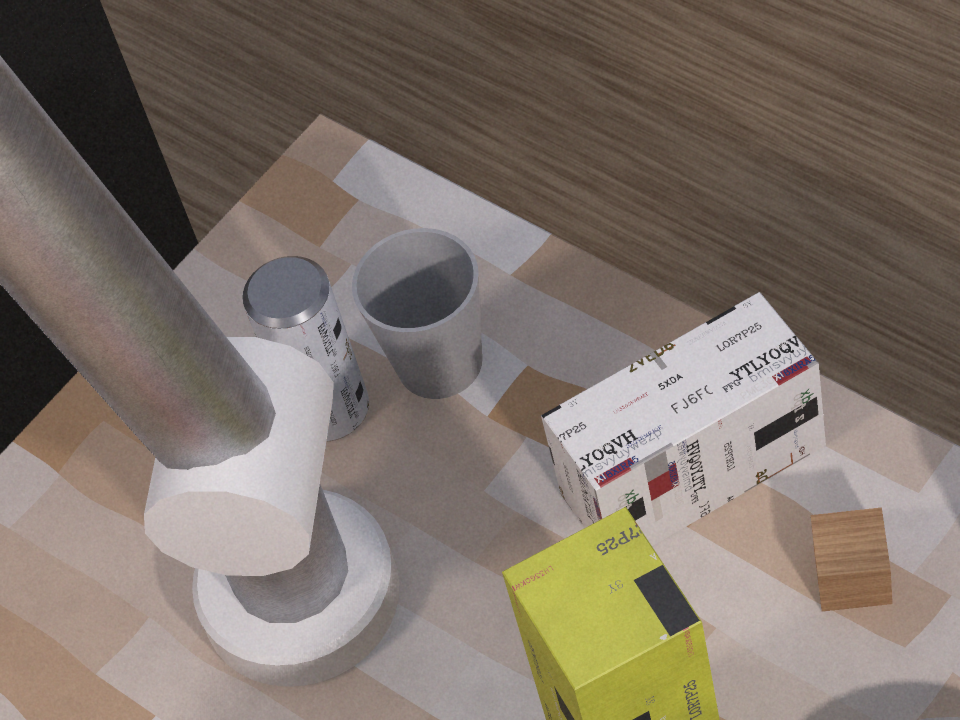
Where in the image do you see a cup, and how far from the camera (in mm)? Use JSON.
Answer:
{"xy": [421, 296], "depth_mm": 1667}

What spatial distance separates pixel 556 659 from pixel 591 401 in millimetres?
257

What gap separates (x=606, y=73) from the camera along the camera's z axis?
2.78 meters

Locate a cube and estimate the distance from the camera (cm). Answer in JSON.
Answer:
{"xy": [852, 559], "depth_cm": 150.4}

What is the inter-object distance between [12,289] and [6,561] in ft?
1.30

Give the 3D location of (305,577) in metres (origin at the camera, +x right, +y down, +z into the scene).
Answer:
(-0.101, 0.126, 1.513)

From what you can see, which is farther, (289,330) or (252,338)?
(289,330)

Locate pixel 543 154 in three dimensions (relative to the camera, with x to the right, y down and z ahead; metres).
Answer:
(0.066, -0.214, 2.733)

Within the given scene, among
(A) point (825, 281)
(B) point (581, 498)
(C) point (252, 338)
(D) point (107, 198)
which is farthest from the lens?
(A) point (825, 281)

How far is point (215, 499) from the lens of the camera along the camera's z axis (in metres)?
1.40

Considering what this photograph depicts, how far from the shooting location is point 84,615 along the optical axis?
1.61 m

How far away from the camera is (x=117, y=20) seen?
2938 millimetres

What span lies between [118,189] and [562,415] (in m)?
0.65

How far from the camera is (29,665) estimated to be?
1.60 meters

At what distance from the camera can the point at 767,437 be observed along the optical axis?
61.24 inches

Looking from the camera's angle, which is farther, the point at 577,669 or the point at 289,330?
the point at 289,330

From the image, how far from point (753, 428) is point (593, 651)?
0.899ft

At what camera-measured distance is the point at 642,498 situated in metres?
1.53

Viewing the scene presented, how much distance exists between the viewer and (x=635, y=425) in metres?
1.52
